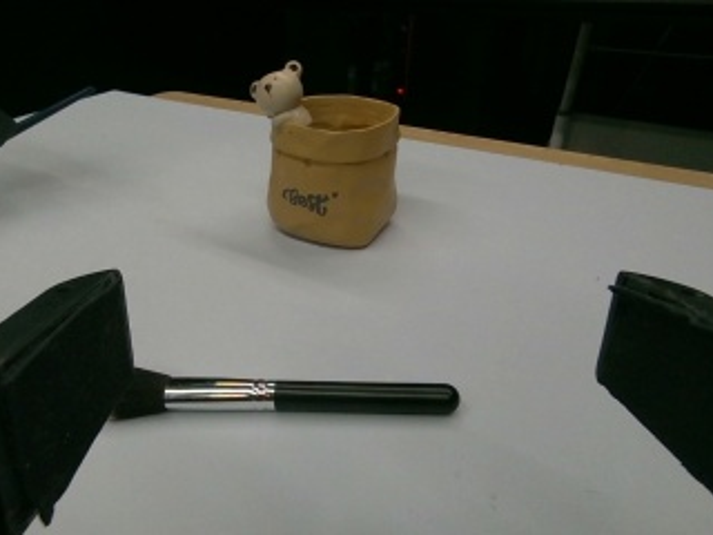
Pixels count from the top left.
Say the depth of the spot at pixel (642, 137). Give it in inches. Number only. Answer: 59.4
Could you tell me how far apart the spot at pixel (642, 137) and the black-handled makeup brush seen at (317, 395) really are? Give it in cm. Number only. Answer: 163.8
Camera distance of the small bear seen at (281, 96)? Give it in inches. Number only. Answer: 10.6
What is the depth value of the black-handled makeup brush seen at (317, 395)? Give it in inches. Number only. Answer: 7.6
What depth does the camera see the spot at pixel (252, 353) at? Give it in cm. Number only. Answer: 22.7
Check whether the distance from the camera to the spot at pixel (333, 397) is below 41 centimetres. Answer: Yes
